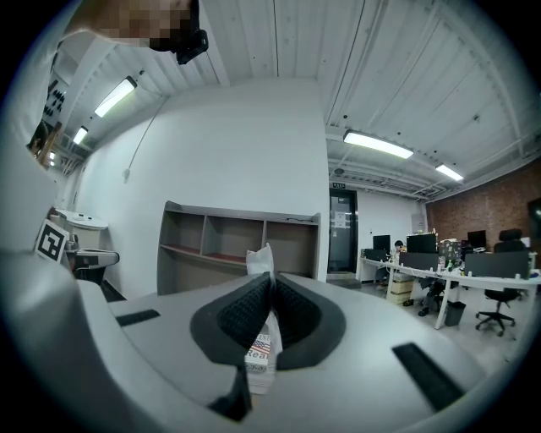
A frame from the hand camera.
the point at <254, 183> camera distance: 76.7 cm
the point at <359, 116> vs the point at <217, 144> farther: the point at <359, 116>
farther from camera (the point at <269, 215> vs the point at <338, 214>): the point at <338, 214>
